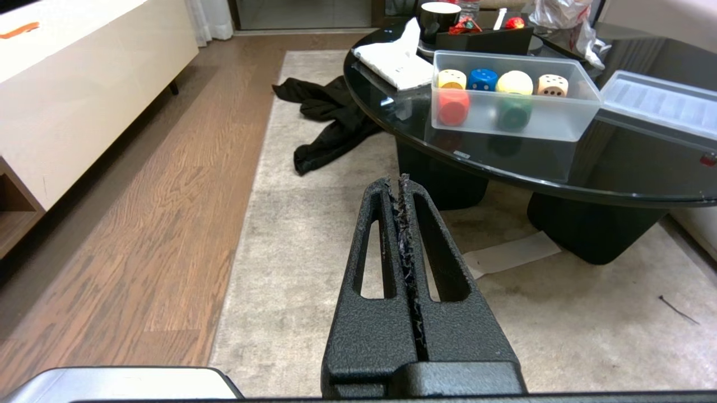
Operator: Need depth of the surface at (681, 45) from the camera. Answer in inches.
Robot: about 37.1 inches
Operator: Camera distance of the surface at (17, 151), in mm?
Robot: about 838 millimetres
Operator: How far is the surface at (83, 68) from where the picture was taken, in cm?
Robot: about 102.5 centimetres
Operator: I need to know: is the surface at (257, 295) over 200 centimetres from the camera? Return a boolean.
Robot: false
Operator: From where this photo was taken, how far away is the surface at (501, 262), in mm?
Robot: about 925 millimetres
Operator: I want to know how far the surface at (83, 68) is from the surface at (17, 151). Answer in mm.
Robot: about 320 millimetres
